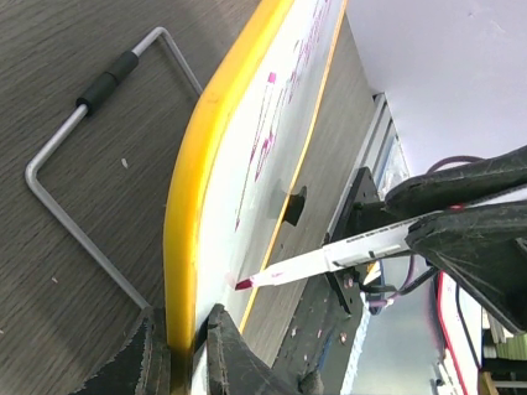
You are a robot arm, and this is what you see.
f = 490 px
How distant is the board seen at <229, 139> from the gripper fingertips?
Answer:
Roughly 7.3 centimeters.
